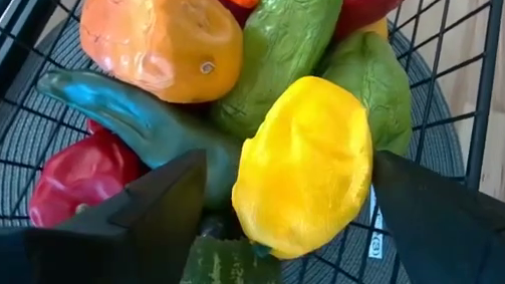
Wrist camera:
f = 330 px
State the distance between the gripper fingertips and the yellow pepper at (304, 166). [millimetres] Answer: Around 3 millimetres to the yellow pepper at (304, 166).
